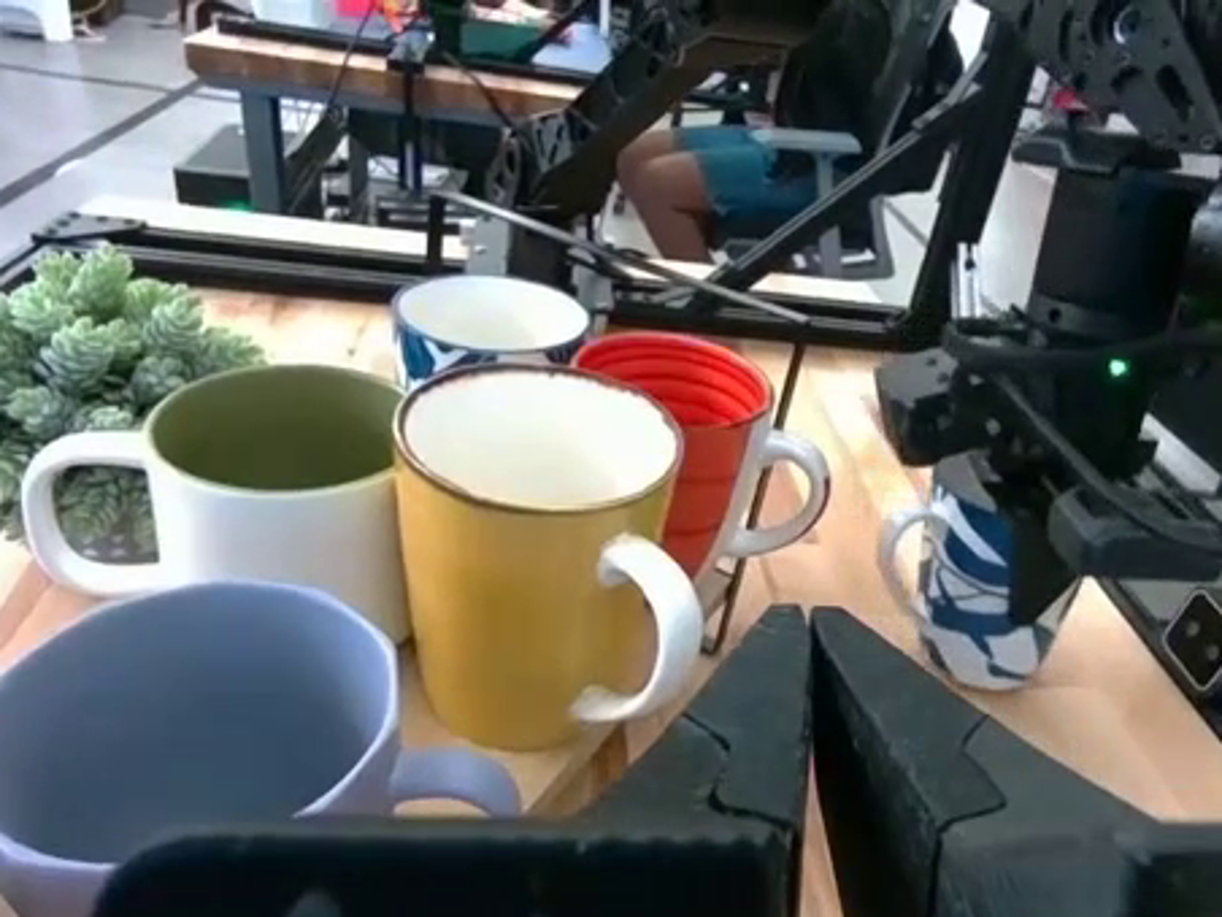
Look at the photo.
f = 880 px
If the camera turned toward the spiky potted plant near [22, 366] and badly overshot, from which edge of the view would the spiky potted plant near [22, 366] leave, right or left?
Right
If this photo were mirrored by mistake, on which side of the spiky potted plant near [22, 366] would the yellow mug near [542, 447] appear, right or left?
Left
